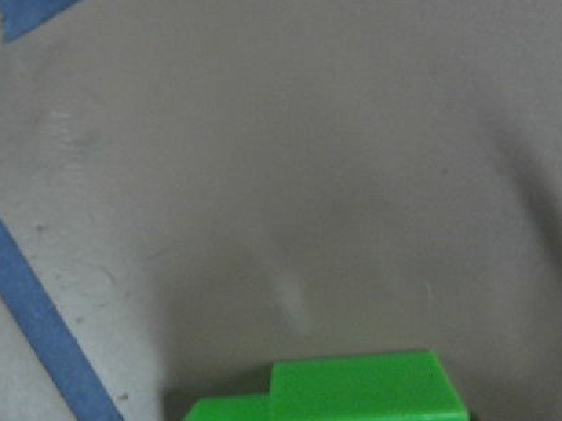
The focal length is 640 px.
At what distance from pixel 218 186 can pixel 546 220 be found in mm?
73

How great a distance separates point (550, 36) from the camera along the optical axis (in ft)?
0.445

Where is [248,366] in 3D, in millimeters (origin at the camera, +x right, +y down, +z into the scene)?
(-8, 37, 149)

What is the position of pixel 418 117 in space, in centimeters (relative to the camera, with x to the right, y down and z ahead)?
(3.0, -2.0, 13.9)

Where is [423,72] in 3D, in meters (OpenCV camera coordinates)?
(0.030, -0.029, 0.137)

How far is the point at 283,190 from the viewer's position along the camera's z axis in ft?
0.467

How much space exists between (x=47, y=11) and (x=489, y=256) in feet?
0.362

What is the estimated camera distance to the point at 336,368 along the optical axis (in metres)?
0.143

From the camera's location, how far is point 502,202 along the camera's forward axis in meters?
0.142

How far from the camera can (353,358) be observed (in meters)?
0.147

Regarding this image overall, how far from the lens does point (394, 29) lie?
0.447 feet

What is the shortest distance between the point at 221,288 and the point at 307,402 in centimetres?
3.4

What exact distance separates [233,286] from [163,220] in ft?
0.072

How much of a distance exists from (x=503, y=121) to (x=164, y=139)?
7.4 centimetres

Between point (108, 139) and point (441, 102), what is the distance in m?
0.073

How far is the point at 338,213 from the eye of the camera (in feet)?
0.469

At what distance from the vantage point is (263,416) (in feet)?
0.425

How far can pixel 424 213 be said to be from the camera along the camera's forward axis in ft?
0.467
